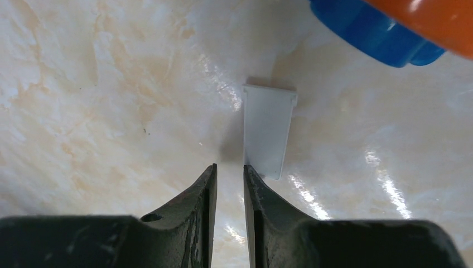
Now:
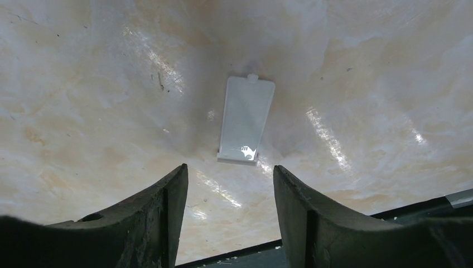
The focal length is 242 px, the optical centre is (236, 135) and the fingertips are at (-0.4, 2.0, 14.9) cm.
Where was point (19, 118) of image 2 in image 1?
[59, 136]
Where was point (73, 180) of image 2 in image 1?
[91, 186]
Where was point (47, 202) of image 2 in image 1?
[75, 199]
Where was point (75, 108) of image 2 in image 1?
[91, 136]
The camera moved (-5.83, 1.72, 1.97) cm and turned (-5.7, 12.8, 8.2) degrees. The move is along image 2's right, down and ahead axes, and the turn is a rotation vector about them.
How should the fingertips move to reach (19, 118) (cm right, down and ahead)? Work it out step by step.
Match in image 1: (59, 136)
Lens distortion: small
With the camera's turn undone = (59, 136) rotated by (5.7, -12.8, -8.2) degrees = (-41, 145)
Parallax in x = -41 - 19 = -60 px
Pixels from centre = -41 - 236 = -277 px
Depth = (focal length * move right - pixels from centre * move ahead) / parallax = (242 * (-5.83) - (-277) * 1.97) / (-60) = (-1410.86 - (-545.69)) / (-60) = -865.17 / (-60) = 14.4 cm
Right of the camera ≈ -13.1 cm
Down from the camera ≈ -1.1 cm
From the fingertips = (right, down, depth) - fingertips = (-13.1, -1.1, 14.4) - (-0.4, 2.0, 14.9) = (-12.7, -3.1, -0.5) cm
If I closed now, would that point be between the fingertips? no
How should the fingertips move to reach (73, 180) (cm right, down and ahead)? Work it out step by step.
Match in image 1: (91, 186)
Lens distortion: small
With the camera's turn undone = (91, 186) rotated by (5.7, -12.8, -8.2) degrees = (19, 195)
Parallax in x = 19 - 73 = -54 px
Pixels from centre = 19 - 236 = -217 px
Depth = (focal length * move right - pixels from centre * move ahead) / parallax = (242 * (-5.83) - (-217) * 1.97) / (-54) = (-1410.86 - (-427.49)) / (-54) = -983.37 / (-54) = 18.2 cm
Right of the camera = (x - centre x) * depth / focal length = (73 - 236) * 18.2 / 242 = -12.3 cm
Down from the camera = (y - centre y) * depth / focal length = (180 - 135) * 18.2 / 242 = 3.4 cm
From the fingertips = (right, down, depth) - fingertips = (-12.3, 3.4, 18.2) - (-0.4, 2.0, 14.9) = (-11.9, 1.4, 3.3) cm
If I closed now, would that point be between the fingertips? no
